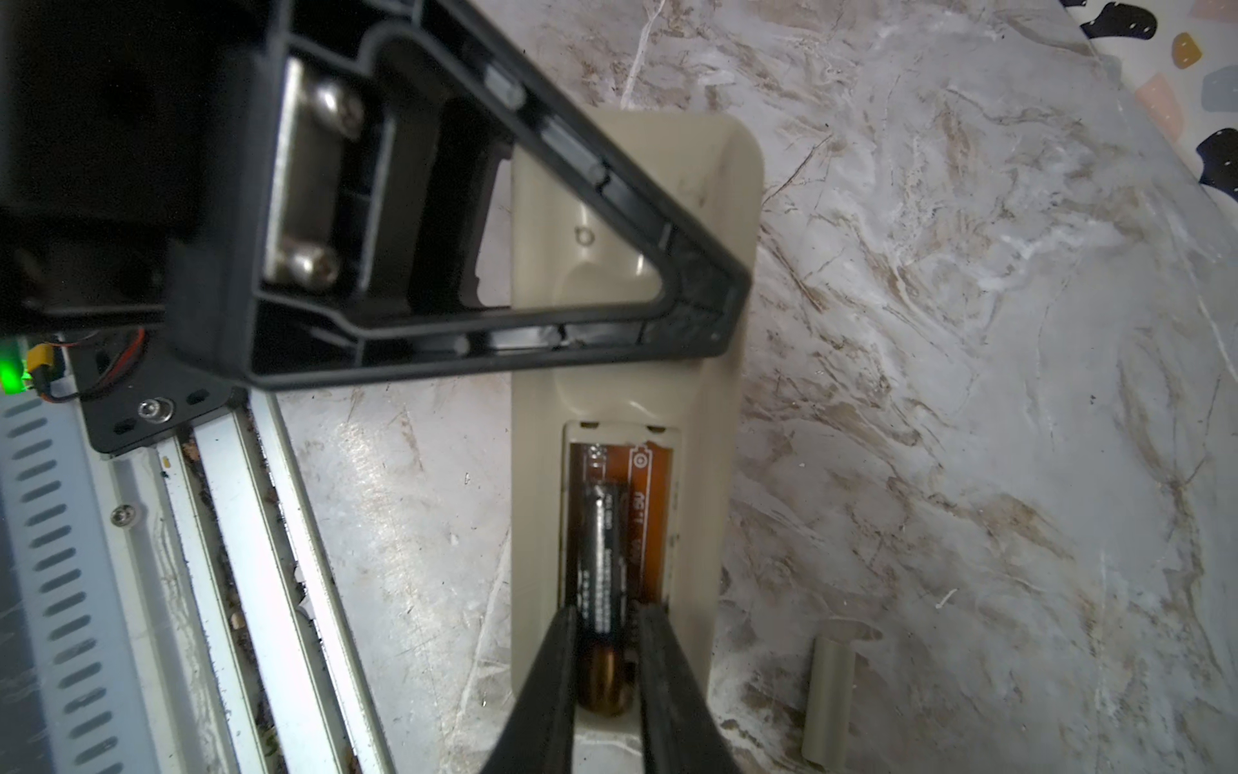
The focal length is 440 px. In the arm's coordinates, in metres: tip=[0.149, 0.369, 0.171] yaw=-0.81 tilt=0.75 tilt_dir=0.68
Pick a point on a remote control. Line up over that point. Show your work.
Remote control: pixel (711, 429)
Going straight down, the gripper lands at: (603, 630)
Offset right in the image ≈ 0.020 m
Offset up in the image ≈ 0.039 m
Image right, in the arm's axes = (cos(yaw), sin(yaw)) = (cos(-0.81), sin(-0.81)) = (0.689, -0.724)
Image up, in the arm's axes = (-sin(yaw), cos(yaw)) = (0.724, 0.689)
Move = offset right × image right + offset up × image up = 0.020 × (0.689, -0.724) + 0.039 × (0.724, 0.689) = (0.042, 0.012) m
New position = tip + move = (0.149, 0.369) + (0.042, 0.012) = (0.191, 0.381) m
Length of the move = √(0.042² + 0.012²) = 0.044 m
Lined up already (within 0.02 m)? 0.044 ≥ 0.02, so no
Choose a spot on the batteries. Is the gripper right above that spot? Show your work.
Batteries: pixel (603, 537)
Going straight down, the gripper lands at: (603, 630)
Offset right in the image ≈ 0.000 m
Offset up in the image ≈ 0.018 m
Image right, in the arm's axes = (cos(yaw), sin(yaw)) = (cos(-0.81), sin(-0.81)) = (0.689, -0.724)
Image up, in the arm's axes = (-sin(yaw), cos(yaw)) = (0.724, 0.689)
Move = offset right × image right + offset up × image up = 0.000 × (0.689, -0.724) + 0.018 × (0.724, 0.689) = (0.013, 0.012) m
New position = tip + move = (0.149, 0.369) + (0.013, 0.012) = (0.162, 0.381) m
Length of the move = √(0.013² + 0.012²) = 0.018 m
Lined up (within 0.02 m)? 0.018 < 0.02, so yes
